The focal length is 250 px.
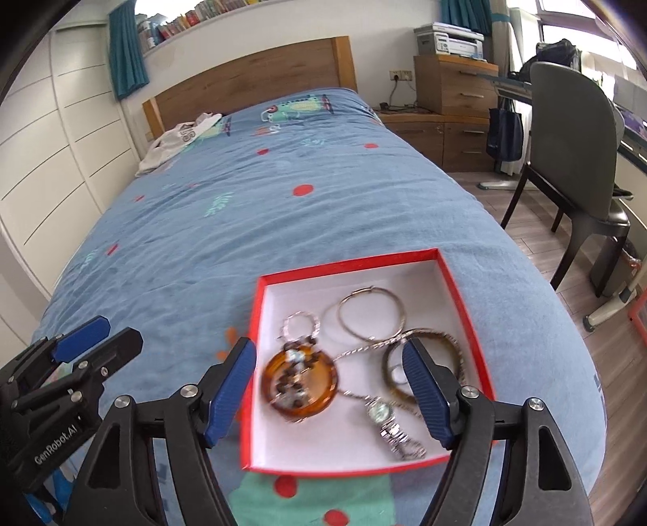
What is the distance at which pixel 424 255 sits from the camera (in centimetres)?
25.9

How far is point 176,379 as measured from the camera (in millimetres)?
233

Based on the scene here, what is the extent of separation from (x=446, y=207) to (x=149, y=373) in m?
0.508

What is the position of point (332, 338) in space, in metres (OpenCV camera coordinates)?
(0.003, 0.064, 0.251)

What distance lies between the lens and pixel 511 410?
0.202 ft

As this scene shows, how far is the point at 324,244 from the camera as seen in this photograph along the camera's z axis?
1.147 ft

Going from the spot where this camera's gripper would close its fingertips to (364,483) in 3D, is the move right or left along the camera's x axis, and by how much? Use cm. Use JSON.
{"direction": "right", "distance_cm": 2.7}

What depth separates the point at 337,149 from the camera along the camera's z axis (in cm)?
64.7

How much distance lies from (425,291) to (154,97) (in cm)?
215.3

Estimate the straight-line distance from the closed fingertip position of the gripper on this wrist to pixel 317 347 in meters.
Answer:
0.108

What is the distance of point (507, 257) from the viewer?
28.5 centimetres

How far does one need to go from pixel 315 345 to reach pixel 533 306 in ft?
0.848

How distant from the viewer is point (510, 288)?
246mm

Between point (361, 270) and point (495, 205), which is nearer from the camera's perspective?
point (361, 270)

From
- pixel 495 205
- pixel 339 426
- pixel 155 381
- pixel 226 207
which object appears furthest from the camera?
pixel 495 205

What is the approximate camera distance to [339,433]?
0.187 meters

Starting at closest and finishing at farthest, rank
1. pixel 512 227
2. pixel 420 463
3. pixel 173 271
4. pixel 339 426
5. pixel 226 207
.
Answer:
pixel 420 463, pixel 339 426, pixel 173 271, pixel 226 207, pixel 512 227

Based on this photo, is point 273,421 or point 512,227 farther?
point 512,227

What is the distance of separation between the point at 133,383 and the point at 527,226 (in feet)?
5.339

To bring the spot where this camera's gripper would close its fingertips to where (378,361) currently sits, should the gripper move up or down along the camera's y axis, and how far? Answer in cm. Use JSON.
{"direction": "down", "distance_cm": 4.5}

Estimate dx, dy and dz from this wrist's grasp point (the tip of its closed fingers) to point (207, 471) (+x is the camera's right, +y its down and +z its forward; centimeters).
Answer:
(-3.2, 1.3, -8.6)

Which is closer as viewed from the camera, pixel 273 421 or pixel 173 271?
pixel 273 421

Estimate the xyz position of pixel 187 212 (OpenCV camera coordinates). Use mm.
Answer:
(-343, -155, 521)

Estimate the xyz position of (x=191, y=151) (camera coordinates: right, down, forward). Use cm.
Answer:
(-72.3, -65.0, 104.3)

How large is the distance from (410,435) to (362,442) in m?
0.041

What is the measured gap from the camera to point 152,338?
0.278 meters

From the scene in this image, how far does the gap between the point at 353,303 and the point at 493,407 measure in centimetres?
21.6
